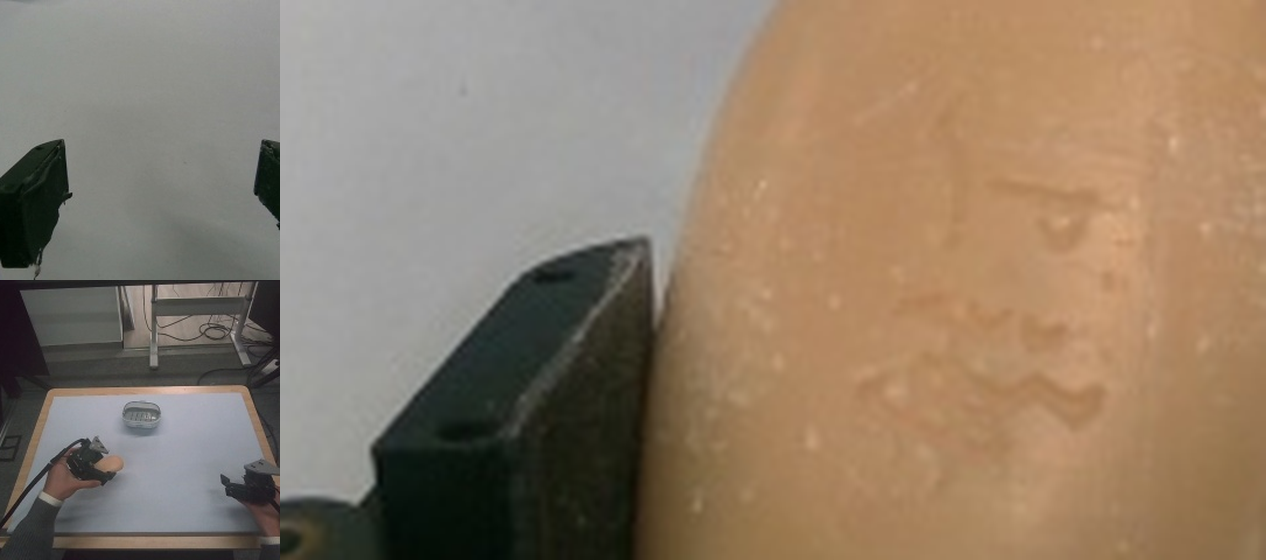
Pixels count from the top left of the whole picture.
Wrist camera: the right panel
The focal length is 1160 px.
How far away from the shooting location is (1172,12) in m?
0.089

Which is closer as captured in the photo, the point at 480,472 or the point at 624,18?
the point at 480,472

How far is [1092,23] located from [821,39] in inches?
0.88

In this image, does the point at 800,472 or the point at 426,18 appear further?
the point at 426,18

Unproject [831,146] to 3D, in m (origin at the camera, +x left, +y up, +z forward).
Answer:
(-0.005, 0.010, 0.091)

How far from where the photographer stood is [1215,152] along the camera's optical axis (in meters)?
0.083

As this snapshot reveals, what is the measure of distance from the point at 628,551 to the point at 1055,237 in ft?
0.143

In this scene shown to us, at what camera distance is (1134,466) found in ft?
0.245

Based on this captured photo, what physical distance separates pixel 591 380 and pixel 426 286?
11.2cm

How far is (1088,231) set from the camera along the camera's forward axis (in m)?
0.080

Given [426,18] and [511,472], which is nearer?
[511,472]

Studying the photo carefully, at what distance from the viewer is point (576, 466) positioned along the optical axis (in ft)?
0.281

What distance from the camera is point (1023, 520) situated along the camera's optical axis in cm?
7.4

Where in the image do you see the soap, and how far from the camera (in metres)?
[1017,434], 0.076 metres

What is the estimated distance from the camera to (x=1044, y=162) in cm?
8.3

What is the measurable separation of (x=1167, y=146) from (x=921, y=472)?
3.0 centimetres

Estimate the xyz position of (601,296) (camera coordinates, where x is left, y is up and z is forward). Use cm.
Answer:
(1.3, -0.1, 9.5)

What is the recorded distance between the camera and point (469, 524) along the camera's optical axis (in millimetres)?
75
